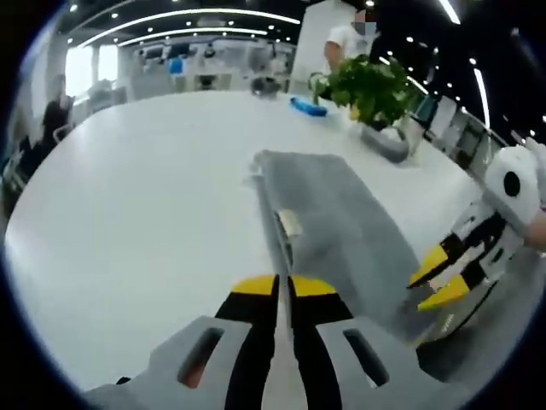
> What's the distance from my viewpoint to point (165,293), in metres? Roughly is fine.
0.13 metres.
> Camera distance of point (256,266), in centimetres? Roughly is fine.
18 centimetres.
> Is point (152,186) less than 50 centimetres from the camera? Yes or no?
Yes.
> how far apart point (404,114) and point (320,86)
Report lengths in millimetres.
322 millimetres.
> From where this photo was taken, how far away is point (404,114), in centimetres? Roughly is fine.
48 centimetres.
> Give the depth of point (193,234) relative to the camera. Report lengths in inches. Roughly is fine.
8 inches.
